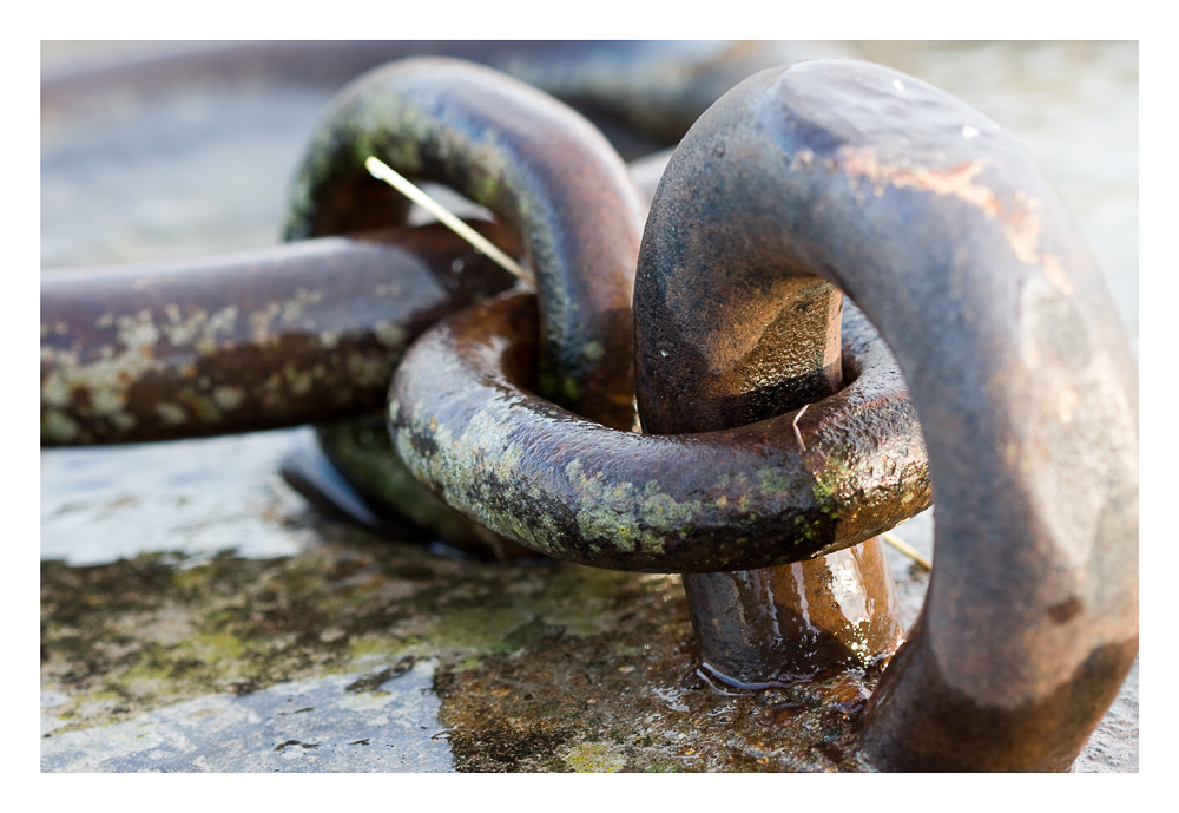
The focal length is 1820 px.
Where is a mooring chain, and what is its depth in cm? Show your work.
Pixel: (744, 356)
Opposite edges: (331, 109), (1132, 571)
Apparent span = sqrt((1132 - 331)^2 + (571 - 109)^2) = 925 px
Actual span ≈ 18.4 cm
Distance from the camera = focal length * actual span / apparent span = 1820 * 18.4 / 925 = 36.2 cm
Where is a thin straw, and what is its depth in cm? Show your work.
Pixel: (445, 217)
Opposite edges: (366, 159), (535, 283)
Apparent span = sqrt((535 - 366)^2 + (283 - 159)^2) = 210 px
Actual span ≈ 5.7 cm
Distance from the camera = focal length * actual span / apparent span = 1820 * 5.7 / 210 = 49.4 cm
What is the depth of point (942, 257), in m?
0.323
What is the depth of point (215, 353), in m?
0.500
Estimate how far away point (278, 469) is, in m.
0.589
